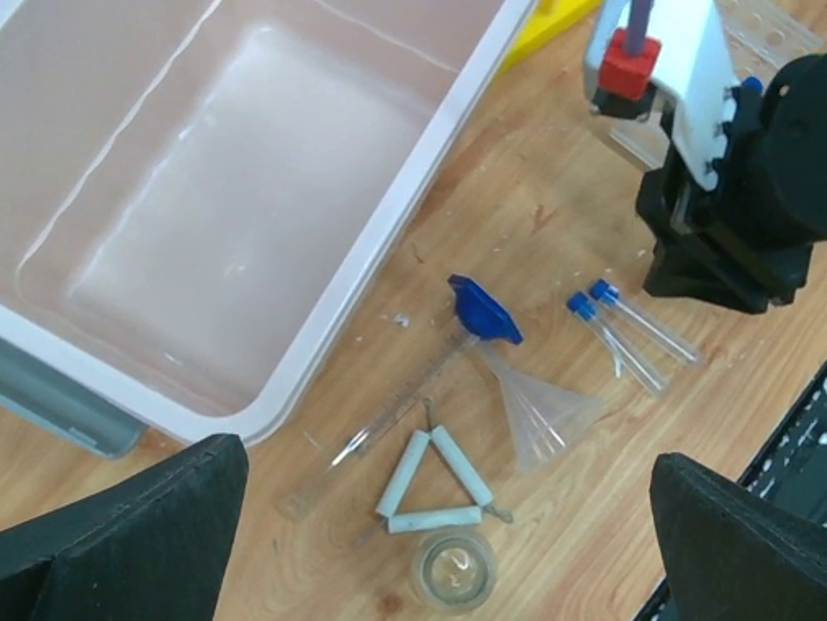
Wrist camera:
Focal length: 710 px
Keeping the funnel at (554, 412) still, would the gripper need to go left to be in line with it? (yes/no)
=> no
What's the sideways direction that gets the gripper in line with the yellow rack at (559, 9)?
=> right
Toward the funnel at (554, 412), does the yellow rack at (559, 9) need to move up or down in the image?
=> down
